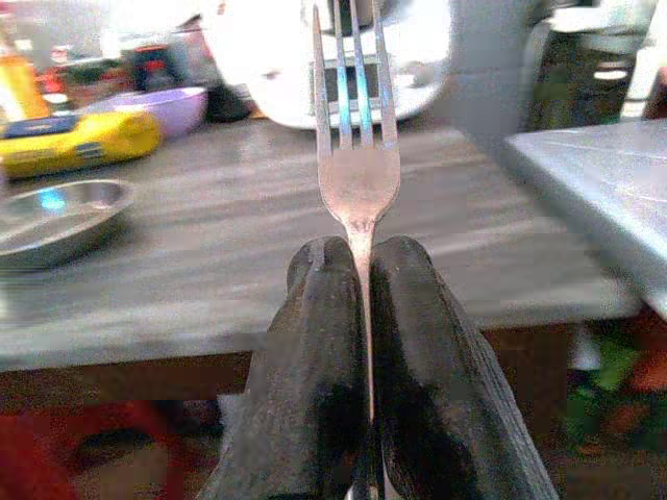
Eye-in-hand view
From the viewpoint, the spot at pixel column 22, row 313 is farther than the spot at pixel column 577, row 290 by approximately 50 mm.
The z-distance from the camera to the spot at pixel column 206, row 41 is 760 mm.
Relative to the camera, the spot at pixel column 403, row 60 sits at a depth of 559 mm.
